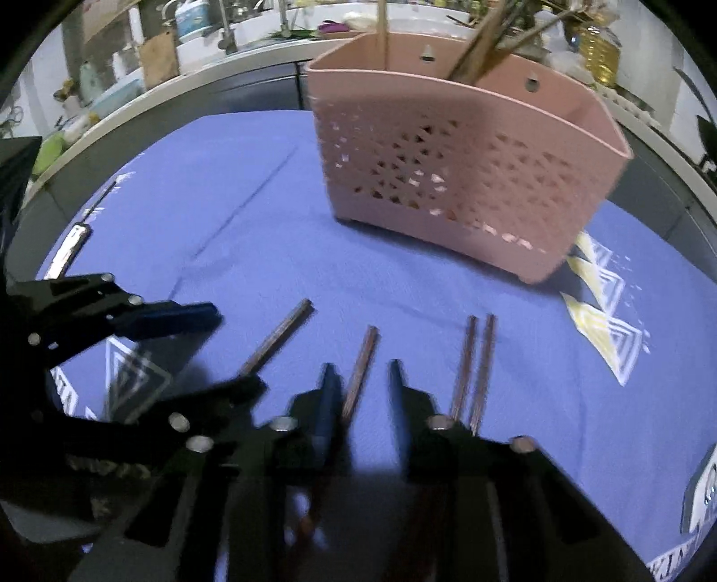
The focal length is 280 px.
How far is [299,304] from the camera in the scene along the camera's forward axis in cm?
14.9

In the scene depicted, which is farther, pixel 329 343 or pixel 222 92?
pixel 222 92

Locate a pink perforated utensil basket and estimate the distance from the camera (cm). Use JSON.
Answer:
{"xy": [466, 179], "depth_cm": 11.8}

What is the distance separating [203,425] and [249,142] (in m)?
0.316

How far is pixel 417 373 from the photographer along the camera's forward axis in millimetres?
130

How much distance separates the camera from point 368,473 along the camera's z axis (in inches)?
4.21

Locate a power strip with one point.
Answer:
(67, 251)

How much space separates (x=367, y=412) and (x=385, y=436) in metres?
0.014

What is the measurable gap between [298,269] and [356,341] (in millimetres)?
59

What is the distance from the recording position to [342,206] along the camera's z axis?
172 millimetres

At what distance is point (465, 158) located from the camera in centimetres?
10.9

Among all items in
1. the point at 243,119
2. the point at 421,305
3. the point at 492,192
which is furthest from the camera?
the point at 243,119

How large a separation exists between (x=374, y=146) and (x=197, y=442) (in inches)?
5.83

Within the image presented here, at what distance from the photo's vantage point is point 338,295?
15.4cm

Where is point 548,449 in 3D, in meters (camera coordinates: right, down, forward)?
(0.096, 0.074, 0.103)

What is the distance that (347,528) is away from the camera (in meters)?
0.092

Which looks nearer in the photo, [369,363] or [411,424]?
[411,424]

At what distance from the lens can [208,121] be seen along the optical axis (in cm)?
36.9

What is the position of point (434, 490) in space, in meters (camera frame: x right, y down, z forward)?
(0.033, 0.083, 0.100)
